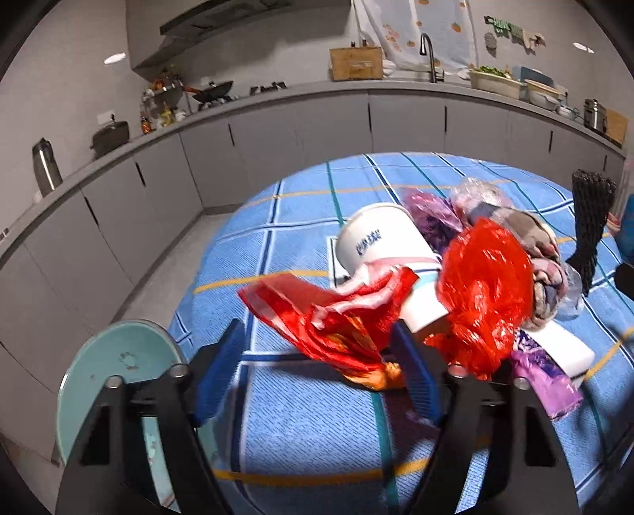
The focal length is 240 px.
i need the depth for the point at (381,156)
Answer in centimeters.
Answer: The point at (381,156) sits about 43.6 centimeters away.
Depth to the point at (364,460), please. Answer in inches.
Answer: Maybe 3.6 inches.
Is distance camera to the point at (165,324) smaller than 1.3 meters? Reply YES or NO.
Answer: YES
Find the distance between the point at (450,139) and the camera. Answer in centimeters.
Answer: 111.9 centimeters.
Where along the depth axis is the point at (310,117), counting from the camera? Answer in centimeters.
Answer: Somewhere near 119.4 centimeters.
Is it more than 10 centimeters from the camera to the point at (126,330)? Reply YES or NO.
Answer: YES
